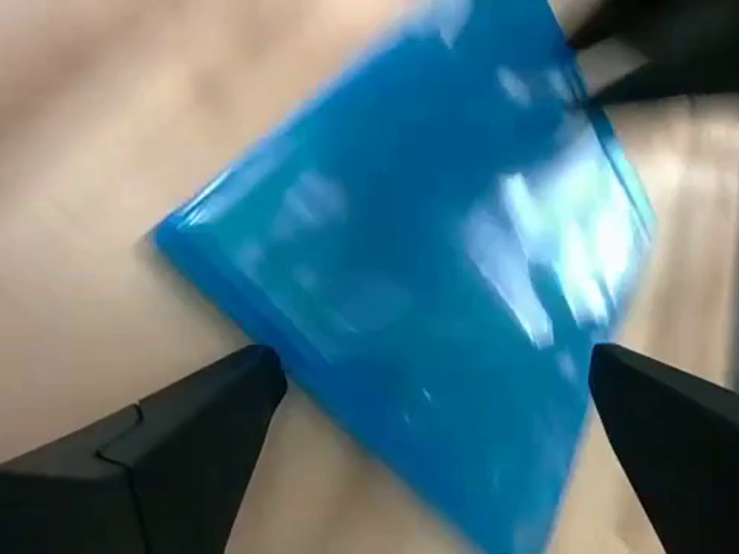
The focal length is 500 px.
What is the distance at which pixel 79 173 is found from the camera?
7.9cm

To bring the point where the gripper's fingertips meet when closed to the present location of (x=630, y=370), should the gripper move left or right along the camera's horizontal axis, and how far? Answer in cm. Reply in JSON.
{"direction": "right", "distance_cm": 3.3}

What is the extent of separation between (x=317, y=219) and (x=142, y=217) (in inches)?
1.44

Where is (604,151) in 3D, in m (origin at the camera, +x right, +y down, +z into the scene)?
(0.090, -0.048, 0.186)

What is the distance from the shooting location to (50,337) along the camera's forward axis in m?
0.074

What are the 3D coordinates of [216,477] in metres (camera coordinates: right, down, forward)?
(-0.024, 0.032, 0.081)

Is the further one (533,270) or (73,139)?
(533,270)

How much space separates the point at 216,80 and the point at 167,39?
0.010m

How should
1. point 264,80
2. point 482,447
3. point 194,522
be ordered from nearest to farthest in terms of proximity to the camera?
point 194,522, point 264,80, point 482,447

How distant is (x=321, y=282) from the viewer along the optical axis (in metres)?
0.108

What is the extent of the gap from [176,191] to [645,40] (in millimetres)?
182

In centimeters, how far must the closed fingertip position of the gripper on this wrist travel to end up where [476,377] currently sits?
3.0

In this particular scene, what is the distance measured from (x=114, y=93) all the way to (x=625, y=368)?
0.101 metres

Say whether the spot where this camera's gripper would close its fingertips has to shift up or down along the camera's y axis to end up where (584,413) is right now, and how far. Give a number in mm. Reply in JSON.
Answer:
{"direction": "down", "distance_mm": 23}

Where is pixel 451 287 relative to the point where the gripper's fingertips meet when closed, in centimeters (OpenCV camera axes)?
(0.6, -1.7, 2.4)

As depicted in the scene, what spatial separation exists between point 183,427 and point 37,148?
47 millimetres

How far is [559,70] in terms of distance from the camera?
0.173 metres

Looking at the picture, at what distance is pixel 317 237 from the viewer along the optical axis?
0.356 feet

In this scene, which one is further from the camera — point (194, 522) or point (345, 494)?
point (345, 494)

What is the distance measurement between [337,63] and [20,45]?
0.198 feet

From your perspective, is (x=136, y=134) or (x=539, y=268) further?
(x=539, y=268)

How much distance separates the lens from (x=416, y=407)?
12.0cm

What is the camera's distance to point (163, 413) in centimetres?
7.2

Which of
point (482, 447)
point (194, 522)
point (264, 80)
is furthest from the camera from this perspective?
point (482, 447)

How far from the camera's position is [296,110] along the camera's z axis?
107mm

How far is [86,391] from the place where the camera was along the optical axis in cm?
7.5

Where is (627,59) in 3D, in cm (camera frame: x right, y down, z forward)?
(9.8, -8.2, 18.3)
